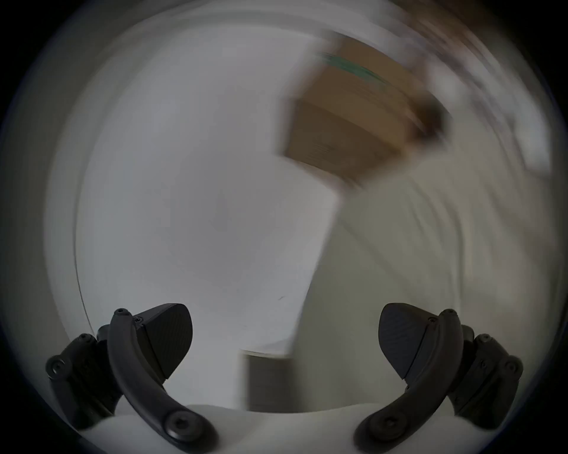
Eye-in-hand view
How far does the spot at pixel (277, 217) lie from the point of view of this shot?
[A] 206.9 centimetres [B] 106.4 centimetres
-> B
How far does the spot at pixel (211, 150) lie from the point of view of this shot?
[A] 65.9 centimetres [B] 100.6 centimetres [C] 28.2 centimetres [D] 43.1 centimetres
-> B
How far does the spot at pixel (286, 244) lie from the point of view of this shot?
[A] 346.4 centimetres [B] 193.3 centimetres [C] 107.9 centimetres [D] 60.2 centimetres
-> C
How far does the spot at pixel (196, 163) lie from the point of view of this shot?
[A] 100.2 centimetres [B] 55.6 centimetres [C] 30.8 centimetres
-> A
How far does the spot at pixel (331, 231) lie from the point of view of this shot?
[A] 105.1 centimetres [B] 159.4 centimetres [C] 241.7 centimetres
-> A
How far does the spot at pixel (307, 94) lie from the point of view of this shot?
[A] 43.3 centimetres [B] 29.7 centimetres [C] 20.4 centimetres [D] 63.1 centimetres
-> A
